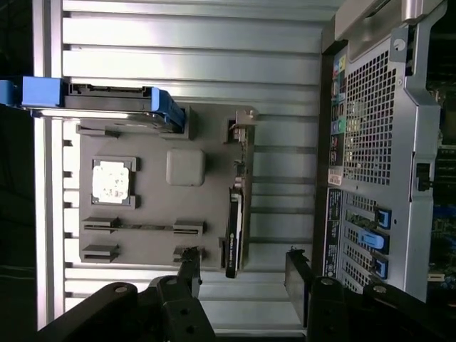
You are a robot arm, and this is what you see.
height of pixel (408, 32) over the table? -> It's 151 millimeters up.
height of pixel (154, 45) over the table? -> It's 0 millimeters up.
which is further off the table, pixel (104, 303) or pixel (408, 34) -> Pixel (104, 303) is higher.
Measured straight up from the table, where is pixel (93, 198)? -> Its height is 20 millimeters.
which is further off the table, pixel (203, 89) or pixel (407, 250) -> It's pixel (407, 250).
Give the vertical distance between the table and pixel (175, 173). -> Its height is 146 millimeters.
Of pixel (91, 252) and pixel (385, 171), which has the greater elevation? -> It's pixel (385, 171).
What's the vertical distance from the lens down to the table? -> The camera is at 359 millimeters.
